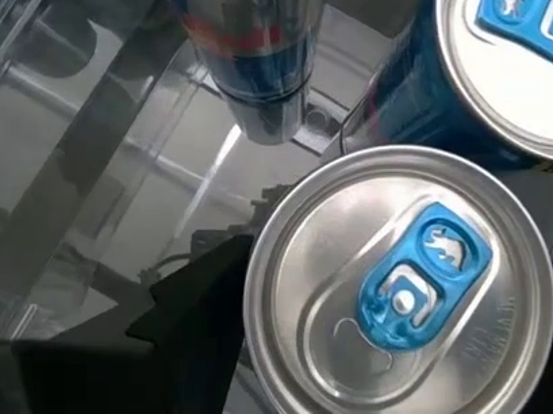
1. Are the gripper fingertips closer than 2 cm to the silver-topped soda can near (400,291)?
nope
